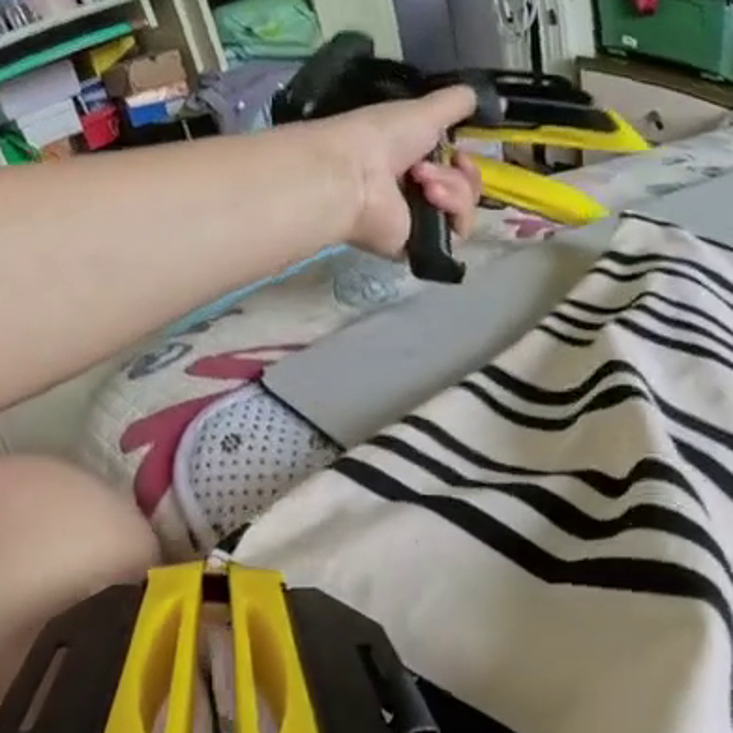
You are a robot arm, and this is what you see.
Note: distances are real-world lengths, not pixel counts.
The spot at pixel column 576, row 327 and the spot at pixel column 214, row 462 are 8 inches apart.
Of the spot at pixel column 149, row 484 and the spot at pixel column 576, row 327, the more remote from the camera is the spot at pixel column 576, row 327.
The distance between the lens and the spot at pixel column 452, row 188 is 13 inches.
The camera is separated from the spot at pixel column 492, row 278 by 15 inches.
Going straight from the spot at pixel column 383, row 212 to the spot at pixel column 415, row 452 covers 5 inches.
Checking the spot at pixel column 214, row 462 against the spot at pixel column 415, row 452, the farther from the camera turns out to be the spot at pixel column 214, row 462.
